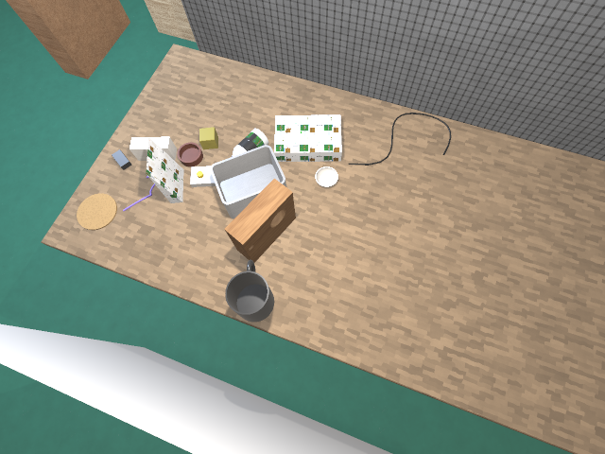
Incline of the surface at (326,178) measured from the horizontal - 1 deg
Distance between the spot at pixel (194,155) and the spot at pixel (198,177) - 82 mm
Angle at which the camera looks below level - 68 deg
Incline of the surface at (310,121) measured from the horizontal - 0 deg
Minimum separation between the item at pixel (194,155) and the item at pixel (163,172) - 11 mm
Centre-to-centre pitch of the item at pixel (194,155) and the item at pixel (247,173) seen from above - 199 mm
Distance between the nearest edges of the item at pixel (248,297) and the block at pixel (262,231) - 11 mm
